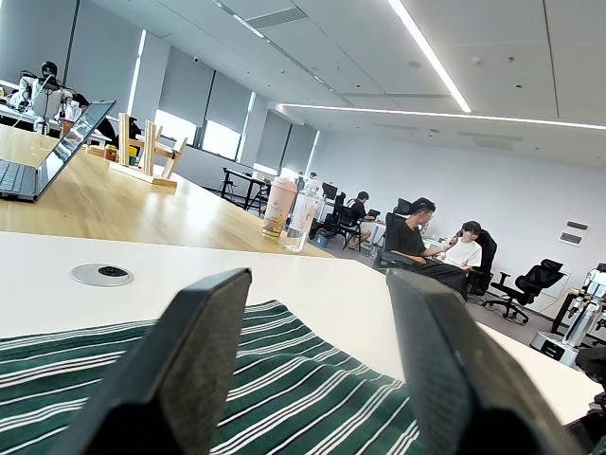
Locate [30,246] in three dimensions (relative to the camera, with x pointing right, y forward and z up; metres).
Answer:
(-0.314, 0.320, 0.001)

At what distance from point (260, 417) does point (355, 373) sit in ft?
0.369

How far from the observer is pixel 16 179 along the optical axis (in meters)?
0.526

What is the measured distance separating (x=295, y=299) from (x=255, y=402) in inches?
8.56

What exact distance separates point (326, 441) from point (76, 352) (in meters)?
0.189

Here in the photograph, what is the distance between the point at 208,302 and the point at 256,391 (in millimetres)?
188

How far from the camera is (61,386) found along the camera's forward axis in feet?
0.579

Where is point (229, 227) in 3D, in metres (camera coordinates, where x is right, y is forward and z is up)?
(-0.217, 0.766, 0.056)

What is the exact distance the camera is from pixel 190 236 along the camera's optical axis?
0.586 meters

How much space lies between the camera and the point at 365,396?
25.4cm

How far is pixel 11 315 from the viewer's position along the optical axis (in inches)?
8.59

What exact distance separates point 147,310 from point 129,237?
0.815ft

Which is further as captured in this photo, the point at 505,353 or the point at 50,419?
the point at 50,419

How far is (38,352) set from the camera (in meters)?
0.194

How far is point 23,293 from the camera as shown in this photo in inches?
9.69

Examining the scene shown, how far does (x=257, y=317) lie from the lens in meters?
0.333

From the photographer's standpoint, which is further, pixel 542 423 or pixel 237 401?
pixel 237 401

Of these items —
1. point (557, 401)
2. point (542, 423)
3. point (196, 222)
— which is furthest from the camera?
point (196, 222)

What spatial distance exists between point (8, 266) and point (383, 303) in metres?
0.510

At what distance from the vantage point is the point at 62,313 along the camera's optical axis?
240 millimetres

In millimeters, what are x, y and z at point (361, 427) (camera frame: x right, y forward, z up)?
(40, 228, -142)

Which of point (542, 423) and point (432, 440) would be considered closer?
point (542, 423)

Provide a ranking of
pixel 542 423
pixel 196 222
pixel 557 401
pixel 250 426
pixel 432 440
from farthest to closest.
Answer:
1. pixel 196 222
2. pixel 557 401
3. pixel 250 426
4. pixel 432 440
5. pixel 542 423
